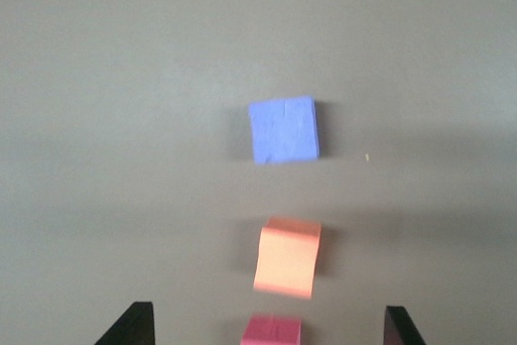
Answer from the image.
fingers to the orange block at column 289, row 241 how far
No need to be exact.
~22 cm
